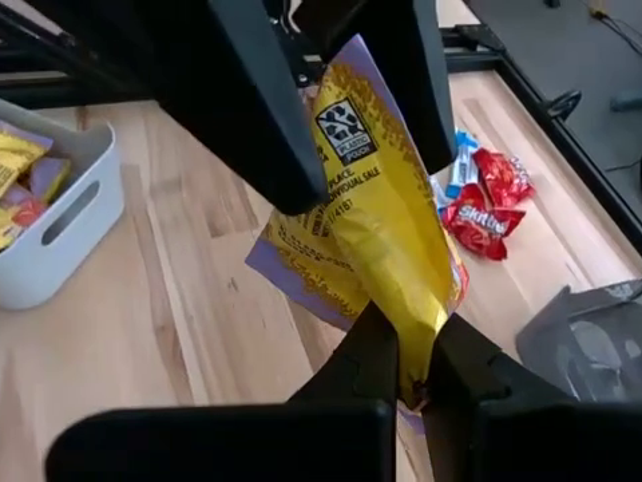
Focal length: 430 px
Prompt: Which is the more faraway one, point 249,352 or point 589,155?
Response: point 589,155

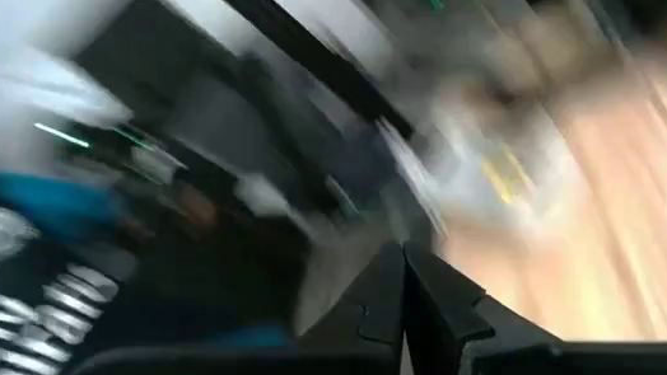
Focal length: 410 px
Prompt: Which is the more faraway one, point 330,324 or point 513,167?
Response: point 513,167

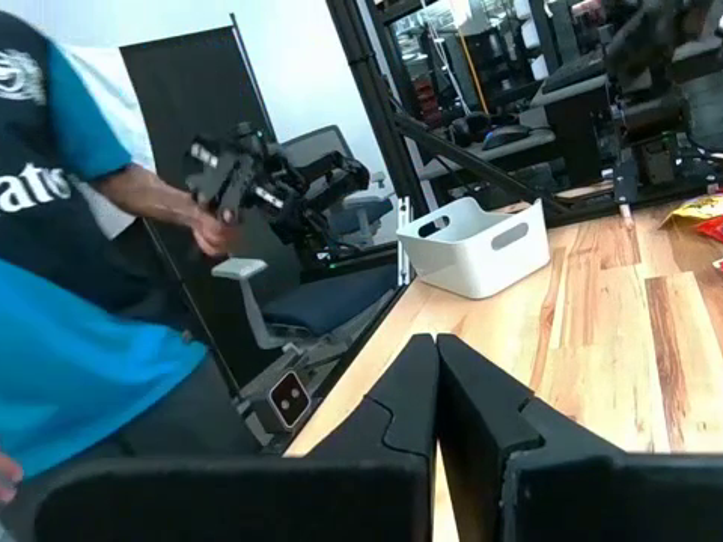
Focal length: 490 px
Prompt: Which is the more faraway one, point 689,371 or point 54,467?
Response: point 54,467

